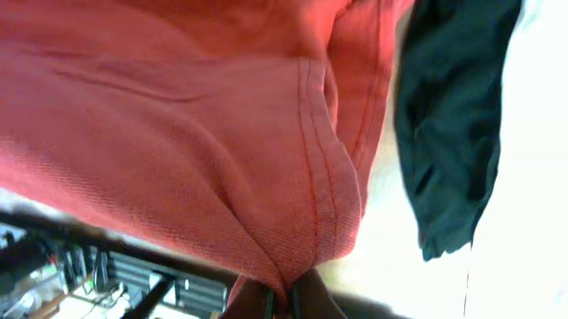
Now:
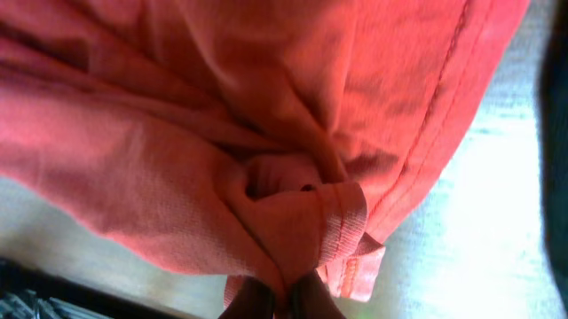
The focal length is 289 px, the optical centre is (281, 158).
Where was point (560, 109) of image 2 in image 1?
[399, 129]
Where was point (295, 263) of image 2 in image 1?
on the gripper
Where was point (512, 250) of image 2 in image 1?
[394, 186]
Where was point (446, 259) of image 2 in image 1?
[372, 193]
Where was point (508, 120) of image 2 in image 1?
[387, 133]
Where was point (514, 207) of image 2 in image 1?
[392, 166]
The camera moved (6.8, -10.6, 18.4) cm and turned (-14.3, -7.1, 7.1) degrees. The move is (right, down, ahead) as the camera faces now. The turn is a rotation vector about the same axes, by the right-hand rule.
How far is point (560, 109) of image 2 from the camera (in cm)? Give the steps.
Same point in image 1: (399, 129)
Lens distortion: small
Without the rotation = (399, 129) rotated by (14.3, 7.1, -7.1) degrees = (443, 29)
Parallax in x = 443 - 560 = -117 px
Pixels from centre = 443 - 281 = 162 px
Depth = (focal length * move right - pixels from centre * move ahead) / parallax = (289 * 6.8 - 162 * 18.4) / (-117) = (1965.2 - 2980.8) / (-117) = -1015.6 / (-117) = 8.7 cm
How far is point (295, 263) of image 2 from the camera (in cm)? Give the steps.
Same point in image 1: it moves with the camera, so can't triangulate
Depth by eye ≈ 8.0 cm
